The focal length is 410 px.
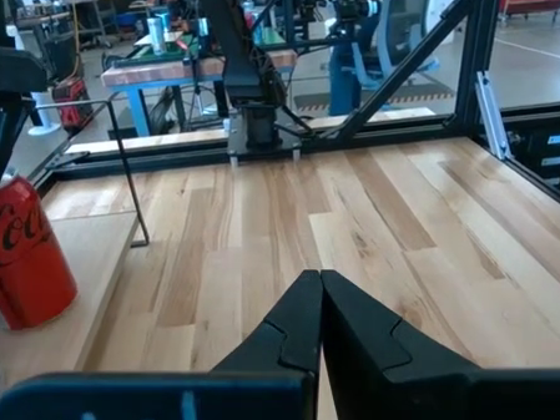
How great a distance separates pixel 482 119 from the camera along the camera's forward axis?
69.2cm

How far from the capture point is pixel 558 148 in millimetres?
726

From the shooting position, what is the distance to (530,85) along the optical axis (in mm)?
3139

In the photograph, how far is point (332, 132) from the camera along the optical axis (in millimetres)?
709

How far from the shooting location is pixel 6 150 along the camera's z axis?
262mm

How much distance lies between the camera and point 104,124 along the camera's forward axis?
3577mm

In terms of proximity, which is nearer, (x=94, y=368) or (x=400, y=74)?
(x=94, y=368)

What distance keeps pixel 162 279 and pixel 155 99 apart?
1.789m

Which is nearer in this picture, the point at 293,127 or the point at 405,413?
the point at 405,413

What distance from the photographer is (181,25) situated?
78.04 inches

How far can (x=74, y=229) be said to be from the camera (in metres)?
0.463

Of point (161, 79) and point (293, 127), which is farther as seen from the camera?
point (161, 79)

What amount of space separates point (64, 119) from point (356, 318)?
4.114m

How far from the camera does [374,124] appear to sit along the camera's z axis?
2.451ft

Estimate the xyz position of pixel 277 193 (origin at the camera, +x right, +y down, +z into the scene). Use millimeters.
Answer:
(-3, -23, 593)

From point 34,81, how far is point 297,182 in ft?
1.413

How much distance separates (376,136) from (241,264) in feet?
1.260

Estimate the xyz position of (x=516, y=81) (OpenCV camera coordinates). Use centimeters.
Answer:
(191.5, -103.7, 323.9)

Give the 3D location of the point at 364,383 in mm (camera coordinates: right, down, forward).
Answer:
(14, 29, 66)

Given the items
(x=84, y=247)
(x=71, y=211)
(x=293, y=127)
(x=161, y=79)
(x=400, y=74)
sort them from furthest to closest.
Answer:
(x=161, y=79)
(x=293, y=127)
(x=400, y=74)
(x=71, y=211)
(x=84, y=247)

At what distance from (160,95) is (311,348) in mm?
2301

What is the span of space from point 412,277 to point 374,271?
3.8cm

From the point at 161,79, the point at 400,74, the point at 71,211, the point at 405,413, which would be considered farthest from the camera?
the point at 161,79
